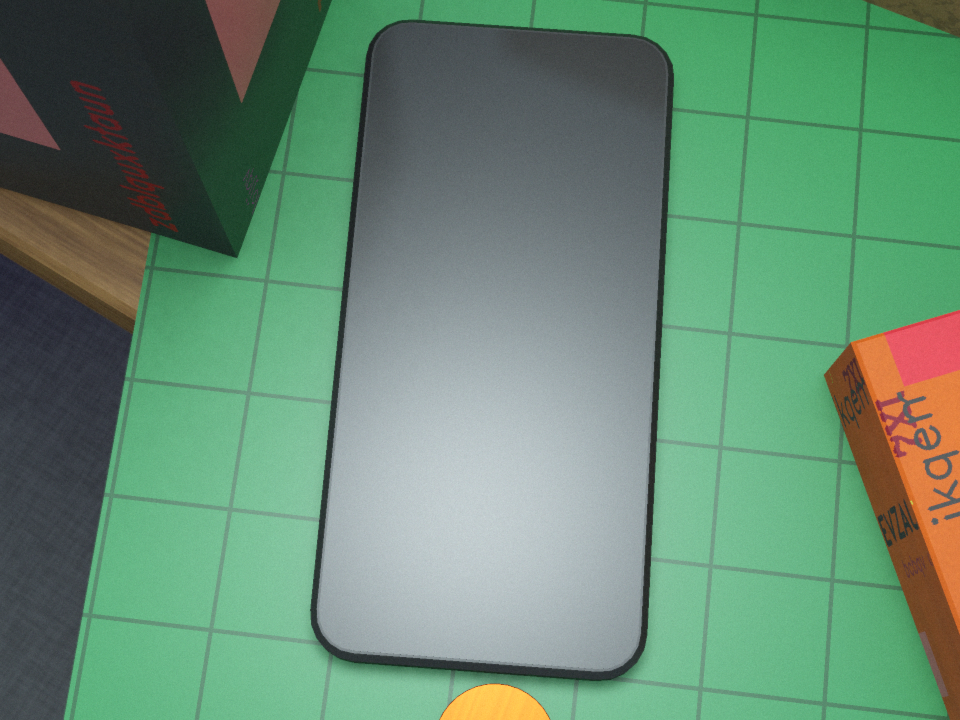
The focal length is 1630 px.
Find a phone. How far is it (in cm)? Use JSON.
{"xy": [498, 354], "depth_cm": 34.9}
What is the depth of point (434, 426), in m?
0.345
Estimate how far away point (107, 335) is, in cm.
109.4
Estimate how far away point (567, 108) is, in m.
0.363
